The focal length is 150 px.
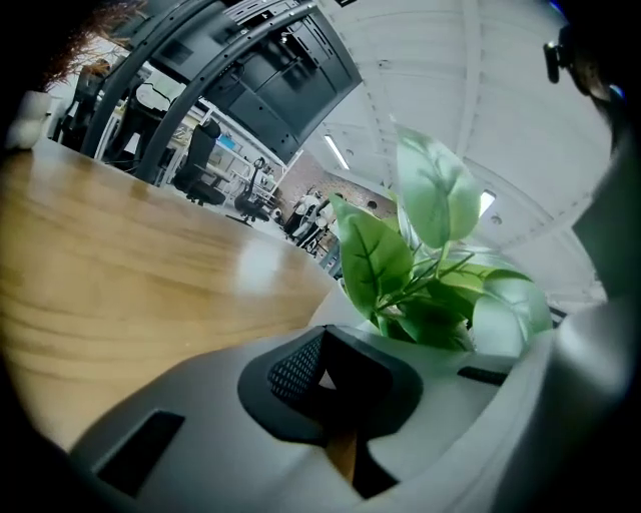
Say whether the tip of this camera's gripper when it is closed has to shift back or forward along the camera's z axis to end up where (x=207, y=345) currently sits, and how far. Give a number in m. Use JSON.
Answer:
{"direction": "back", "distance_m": 0.023}

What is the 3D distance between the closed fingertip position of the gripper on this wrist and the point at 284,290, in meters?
0.14

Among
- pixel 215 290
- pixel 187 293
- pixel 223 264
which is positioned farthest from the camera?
pixel 223 264

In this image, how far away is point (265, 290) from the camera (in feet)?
0.67

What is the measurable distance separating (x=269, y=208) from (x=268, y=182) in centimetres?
143.5

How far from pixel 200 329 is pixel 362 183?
14.691ft

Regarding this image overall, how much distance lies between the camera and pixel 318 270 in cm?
47.2

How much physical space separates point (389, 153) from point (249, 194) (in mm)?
2718

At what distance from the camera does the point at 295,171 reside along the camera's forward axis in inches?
160.14

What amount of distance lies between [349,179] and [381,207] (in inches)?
50.51

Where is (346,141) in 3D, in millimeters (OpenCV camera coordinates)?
(568, -2643, 3041)

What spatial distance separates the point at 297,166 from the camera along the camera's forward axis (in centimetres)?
399.9

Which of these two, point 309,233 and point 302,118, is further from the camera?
point 309,233

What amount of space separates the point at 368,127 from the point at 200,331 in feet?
10.58

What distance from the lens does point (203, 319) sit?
4.03 inches

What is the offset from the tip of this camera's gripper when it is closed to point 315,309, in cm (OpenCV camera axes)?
(-1.8, 3.8, 13.6)

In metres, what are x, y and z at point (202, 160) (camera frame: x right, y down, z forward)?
(-1.280, -1.013, 1.227)

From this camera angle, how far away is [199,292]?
12.1 centimetres

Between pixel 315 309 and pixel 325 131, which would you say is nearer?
pixel 315 309

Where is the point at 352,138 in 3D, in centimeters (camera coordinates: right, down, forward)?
(66.3, -254.1, 281.1)

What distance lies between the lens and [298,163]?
3.95 metres

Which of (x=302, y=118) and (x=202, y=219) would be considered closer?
(x=202, y=219)

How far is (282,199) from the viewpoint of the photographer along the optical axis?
4356 mm

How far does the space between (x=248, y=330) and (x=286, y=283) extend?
13.5 centimetres

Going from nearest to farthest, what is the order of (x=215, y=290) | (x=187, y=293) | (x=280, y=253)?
(x=187, y=293) < (x=215, y=290) < (x=280, y=253)

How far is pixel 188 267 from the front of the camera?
5.25 inches

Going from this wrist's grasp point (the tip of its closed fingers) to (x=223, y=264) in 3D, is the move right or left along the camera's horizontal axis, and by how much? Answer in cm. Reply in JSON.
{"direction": "left", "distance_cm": 14.0}
